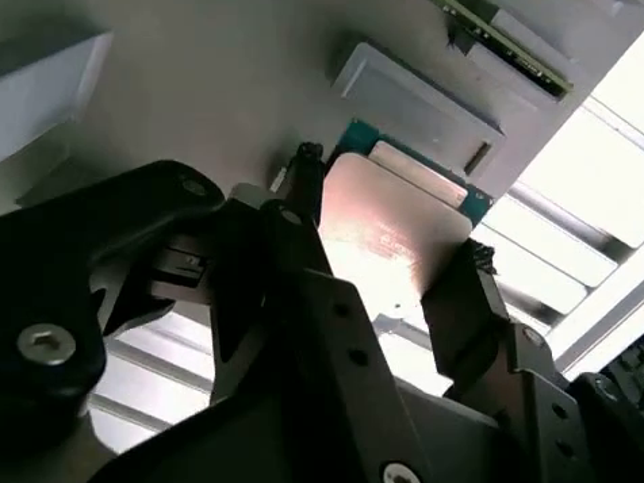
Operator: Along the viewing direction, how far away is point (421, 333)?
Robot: 240 millimeters
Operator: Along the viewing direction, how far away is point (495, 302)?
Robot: 129 millimeters
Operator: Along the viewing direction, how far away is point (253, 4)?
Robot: 167 millimeters
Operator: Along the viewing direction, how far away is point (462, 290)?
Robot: 139 millimeters
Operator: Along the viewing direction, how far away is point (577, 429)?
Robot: 87 millimeters
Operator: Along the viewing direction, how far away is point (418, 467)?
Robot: 65 millimeters
